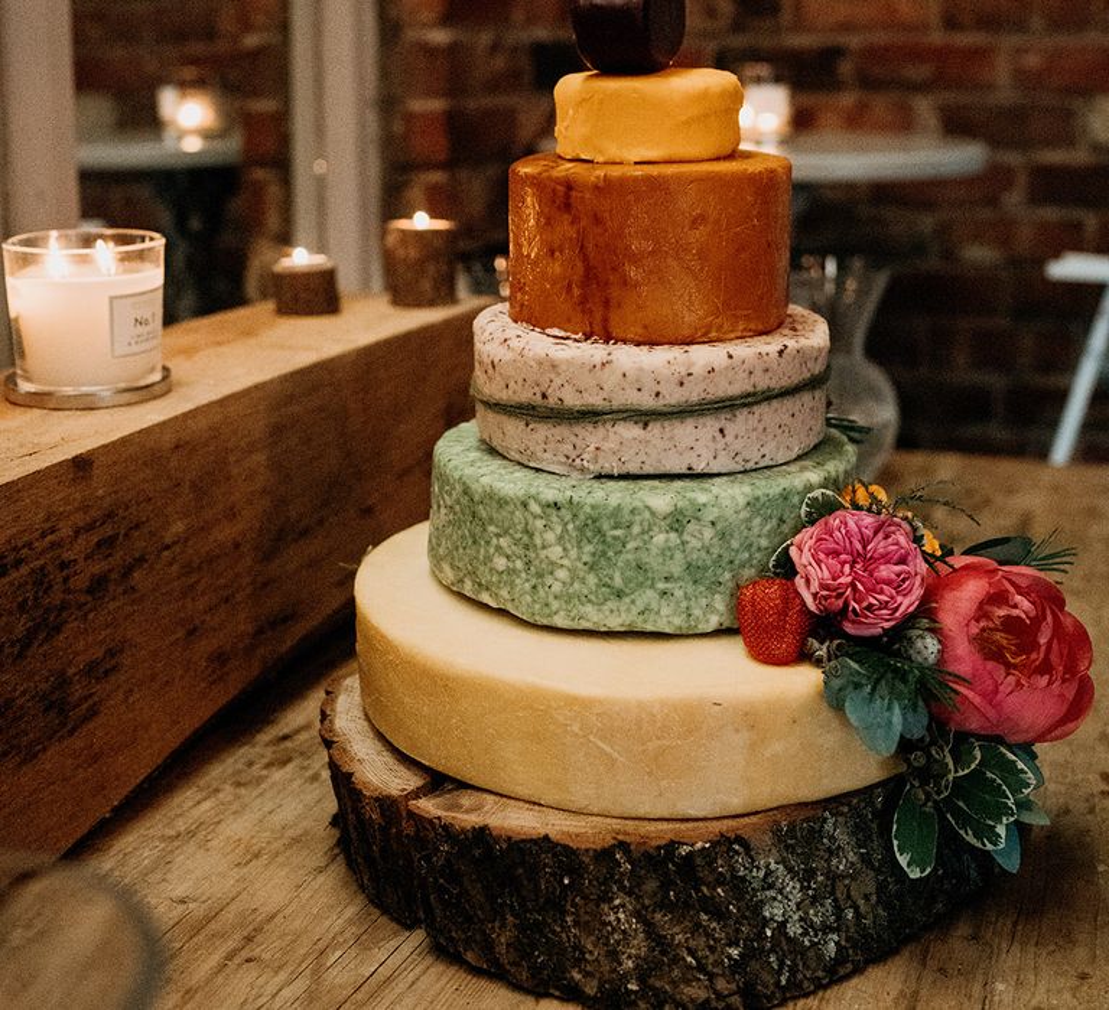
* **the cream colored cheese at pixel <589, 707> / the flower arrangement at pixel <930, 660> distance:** 16.9 cm.
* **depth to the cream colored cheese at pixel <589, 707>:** 104.9 cm.
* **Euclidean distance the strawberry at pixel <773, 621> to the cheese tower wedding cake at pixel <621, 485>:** 10.2 cm.
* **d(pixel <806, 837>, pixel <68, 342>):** 49.9 cm.
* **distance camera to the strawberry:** 107.4 cm.
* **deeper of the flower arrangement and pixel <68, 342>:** Pixel <68, 342>.
